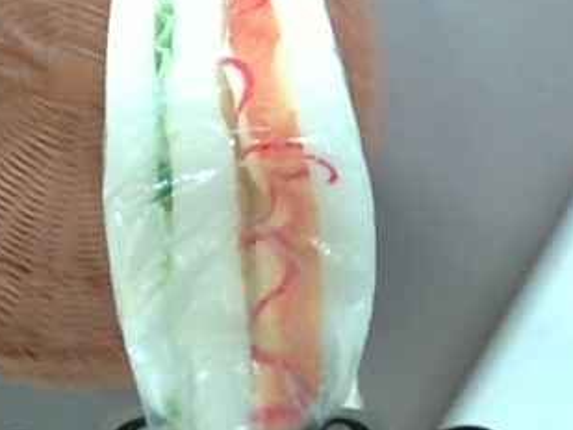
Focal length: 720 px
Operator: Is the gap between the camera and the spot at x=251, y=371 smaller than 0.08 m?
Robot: No
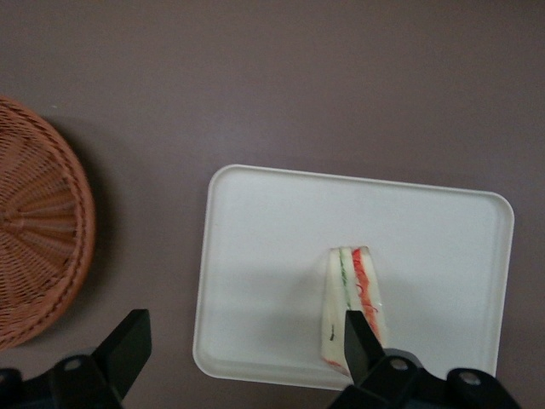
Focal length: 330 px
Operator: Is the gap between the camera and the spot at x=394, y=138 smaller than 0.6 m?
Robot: Yes
